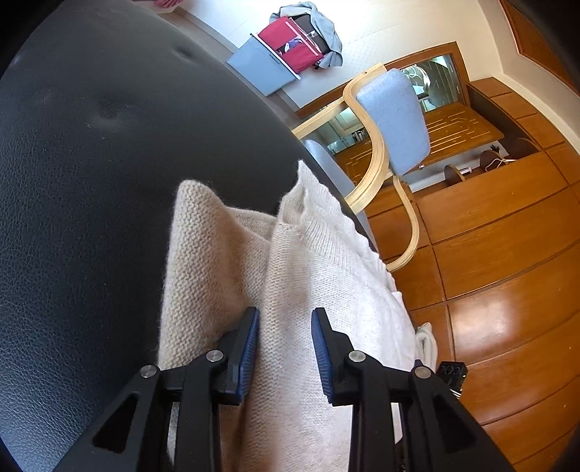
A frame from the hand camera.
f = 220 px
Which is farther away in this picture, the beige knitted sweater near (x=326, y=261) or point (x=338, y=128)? point (x=338, y=128)
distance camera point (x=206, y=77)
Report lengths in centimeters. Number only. 15.8
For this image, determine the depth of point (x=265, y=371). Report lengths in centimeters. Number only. 10.5
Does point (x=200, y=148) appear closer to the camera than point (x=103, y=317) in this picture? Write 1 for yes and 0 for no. 0
